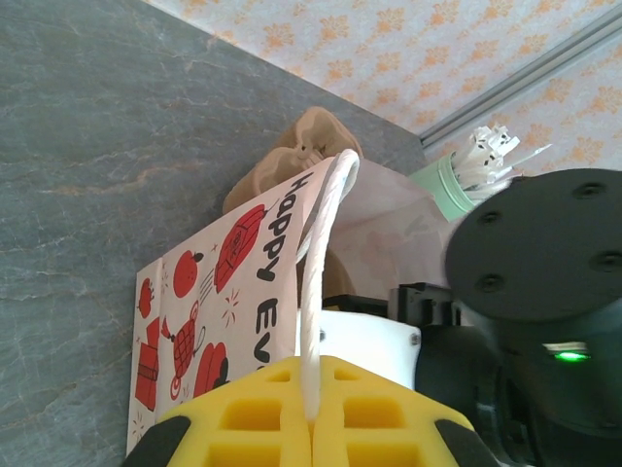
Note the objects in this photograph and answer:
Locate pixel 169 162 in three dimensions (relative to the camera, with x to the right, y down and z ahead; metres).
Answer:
(-0.163, -0.085, 0.454)

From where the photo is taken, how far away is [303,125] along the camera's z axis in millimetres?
473

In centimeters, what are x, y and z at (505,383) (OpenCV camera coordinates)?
(8.1, 6.1, 15.4)

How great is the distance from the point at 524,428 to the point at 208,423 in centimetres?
14.5

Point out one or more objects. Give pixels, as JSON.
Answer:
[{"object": "red-and-white printed paper gift bag", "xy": [219, 302]}]

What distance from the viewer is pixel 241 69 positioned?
1.970ft

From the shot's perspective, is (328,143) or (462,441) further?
(328,143)

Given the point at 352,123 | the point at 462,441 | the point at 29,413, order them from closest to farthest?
the point at 462,441 → the point at 29,413 → the point at 352,123

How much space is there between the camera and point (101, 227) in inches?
14.86

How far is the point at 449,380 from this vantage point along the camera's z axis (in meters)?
0.17

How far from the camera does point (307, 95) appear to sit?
2.269 ft

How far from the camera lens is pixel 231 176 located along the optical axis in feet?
1.67

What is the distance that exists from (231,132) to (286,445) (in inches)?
20.54

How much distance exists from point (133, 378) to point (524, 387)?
1.031 feet

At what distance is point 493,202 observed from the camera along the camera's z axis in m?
0.12

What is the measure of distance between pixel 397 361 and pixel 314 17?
60.1 centimetres

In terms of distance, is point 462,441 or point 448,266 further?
point 448,266

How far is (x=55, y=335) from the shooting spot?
0.32 meters
